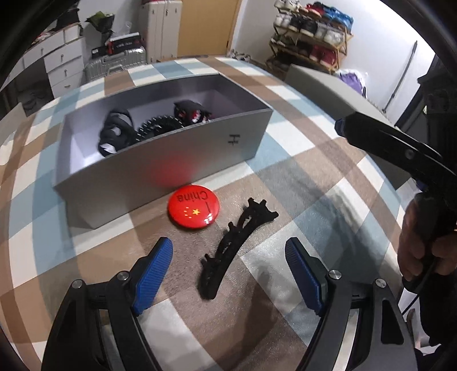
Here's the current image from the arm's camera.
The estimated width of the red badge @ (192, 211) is 43 millimetres.
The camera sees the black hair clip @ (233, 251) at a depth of 124 millimetres.
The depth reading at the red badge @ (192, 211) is 136 millimetres.
